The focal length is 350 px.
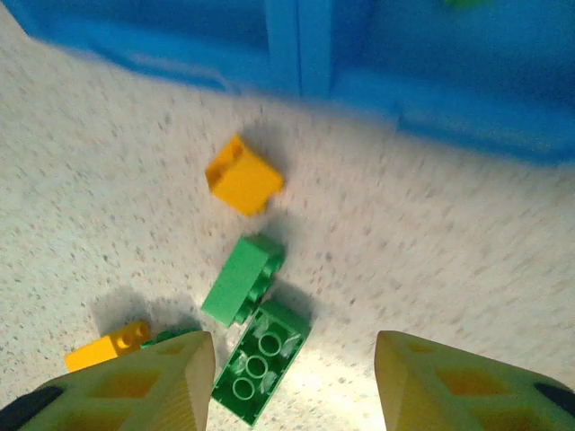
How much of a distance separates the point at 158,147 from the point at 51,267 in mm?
123

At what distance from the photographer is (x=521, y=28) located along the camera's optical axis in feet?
0.576

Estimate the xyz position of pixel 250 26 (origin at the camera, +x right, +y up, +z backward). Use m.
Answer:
(-0.023, 0.115, -0.209)

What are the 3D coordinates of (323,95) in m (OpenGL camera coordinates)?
(0.015, 0.053, -0.150)

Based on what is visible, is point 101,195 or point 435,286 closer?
point 435,286

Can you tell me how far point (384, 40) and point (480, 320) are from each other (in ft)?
0.527

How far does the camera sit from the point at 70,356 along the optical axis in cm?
21.5

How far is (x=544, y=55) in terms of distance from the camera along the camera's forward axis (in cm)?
17.4

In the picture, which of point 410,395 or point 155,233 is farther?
point 155,233

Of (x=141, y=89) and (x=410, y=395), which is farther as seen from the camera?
(x=141, y=89)

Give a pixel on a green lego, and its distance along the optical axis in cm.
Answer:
(260, 361), 19.9 cm

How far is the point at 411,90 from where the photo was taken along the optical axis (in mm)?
140

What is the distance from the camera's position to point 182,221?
0.750ft

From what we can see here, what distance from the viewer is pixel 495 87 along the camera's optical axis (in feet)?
0.589

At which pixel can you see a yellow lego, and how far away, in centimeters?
(243,175), 19.0 centimeters

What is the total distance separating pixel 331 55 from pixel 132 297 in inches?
7.89

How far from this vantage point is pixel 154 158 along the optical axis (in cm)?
23.2

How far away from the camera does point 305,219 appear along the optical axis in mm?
210

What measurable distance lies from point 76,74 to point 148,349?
0.240 metres
